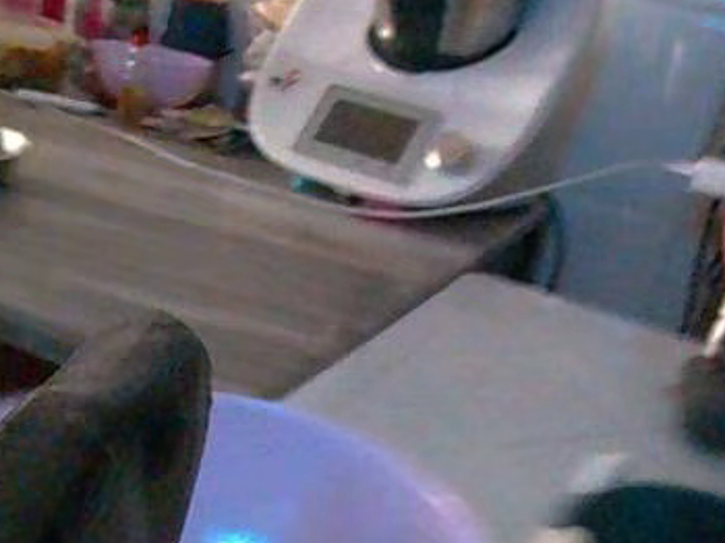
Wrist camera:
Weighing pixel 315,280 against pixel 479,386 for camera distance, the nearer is pixel 479,386.
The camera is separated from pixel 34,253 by twenty-one inches.
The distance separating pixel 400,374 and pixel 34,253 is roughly ten inches.
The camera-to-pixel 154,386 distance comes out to three inches.
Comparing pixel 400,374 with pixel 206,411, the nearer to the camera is pixel 206,411.
